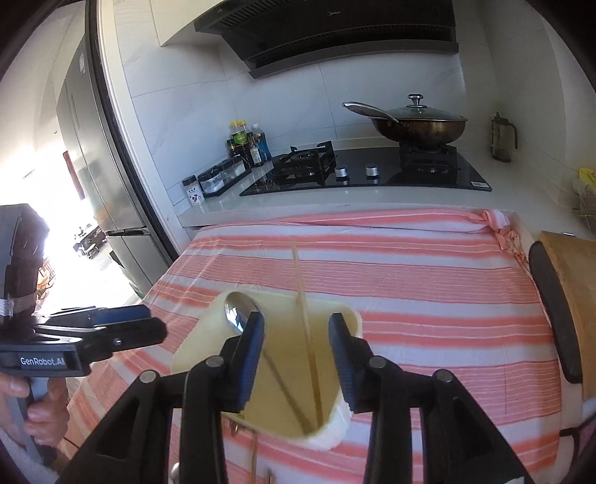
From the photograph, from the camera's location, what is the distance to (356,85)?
73.8 centimetres

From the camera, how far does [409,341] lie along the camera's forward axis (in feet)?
0.859

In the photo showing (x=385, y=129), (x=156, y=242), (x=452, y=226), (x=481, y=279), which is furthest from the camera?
(x=156, y=242)

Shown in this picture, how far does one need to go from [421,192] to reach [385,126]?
232 millimetres

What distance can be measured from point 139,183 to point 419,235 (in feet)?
2.794

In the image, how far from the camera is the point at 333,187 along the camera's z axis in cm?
58.4

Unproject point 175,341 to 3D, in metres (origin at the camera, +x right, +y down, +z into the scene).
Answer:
(-0.219, 0.154, 0.362)

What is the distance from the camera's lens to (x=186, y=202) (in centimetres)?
79.9

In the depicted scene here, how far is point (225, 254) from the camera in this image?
0.554 metres

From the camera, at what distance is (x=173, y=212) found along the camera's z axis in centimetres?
74.7

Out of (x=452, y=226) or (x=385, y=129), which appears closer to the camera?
(x=452, y=226)

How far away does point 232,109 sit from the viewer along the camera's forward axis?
96.1cm

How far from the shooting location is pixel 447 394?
2.26 inches

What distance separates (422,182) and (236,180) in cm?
70.8

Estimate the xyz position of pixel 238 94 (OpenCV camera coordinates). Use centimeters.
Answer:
(-28.0, -82.8, 92.1)

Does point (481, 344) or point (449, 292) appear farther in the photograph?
point (449, 292)

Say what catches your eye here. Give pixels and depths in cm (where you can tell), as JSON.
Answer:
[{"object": "fridge", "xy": [100, 148]}, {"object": "holder", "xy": [193, 347], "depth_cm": 20.7}, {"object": "wooden cutting board", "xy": [569, 297]}, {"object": "spoon", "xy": [239, 311], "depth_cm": 24.5}, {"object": "chopstick", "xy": [300, 283], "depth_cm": 40.6}]

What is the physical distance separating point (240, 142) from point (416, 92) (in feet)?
2.697
